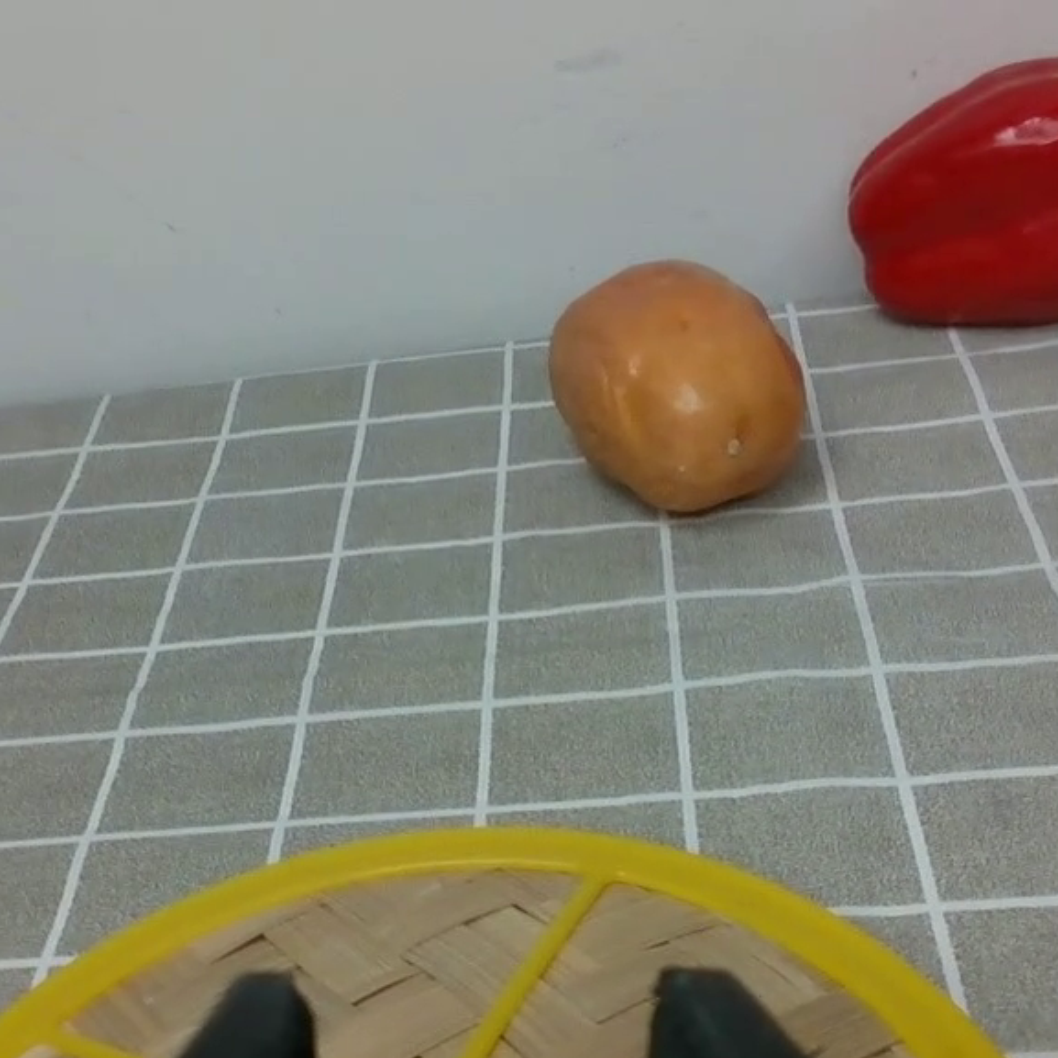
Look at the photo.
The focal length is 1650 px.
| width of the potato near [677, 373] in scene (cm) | 6.1 |
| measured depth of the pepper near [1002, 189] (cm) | 47.5 |
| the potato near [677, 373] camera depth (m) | 0.425 |
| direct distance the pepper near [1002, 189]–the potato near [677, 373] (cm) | 12.8 |
